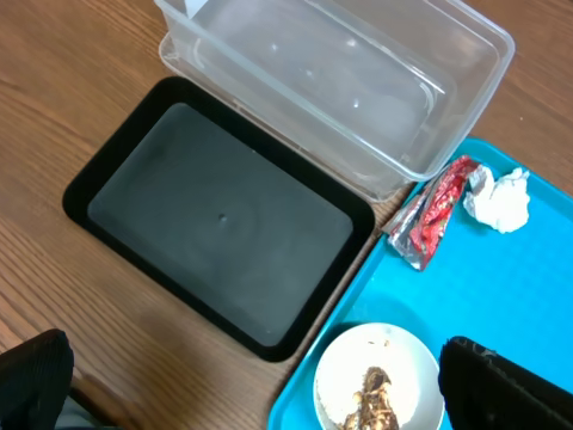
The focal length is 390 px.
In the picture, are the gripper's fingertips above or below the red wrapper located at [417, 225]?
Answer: below
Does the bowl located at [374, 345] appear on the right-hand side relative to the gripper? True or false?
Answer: true
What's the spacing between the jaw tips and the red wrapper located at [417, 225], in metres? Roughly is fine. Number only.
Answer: 0.35
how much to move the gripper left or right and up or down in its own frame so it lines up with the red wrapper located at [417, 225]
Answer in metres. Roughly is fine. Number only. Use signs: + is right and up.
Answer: (0.17, -0.11)
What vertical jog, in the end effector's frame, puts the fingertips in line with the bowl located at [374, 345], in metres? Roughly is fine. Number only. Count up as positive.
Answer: -0.21
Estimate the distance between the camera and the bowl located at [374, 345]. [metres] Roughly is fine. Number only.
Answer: 0.38
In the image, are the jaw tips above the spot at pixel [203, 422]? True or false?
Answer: true
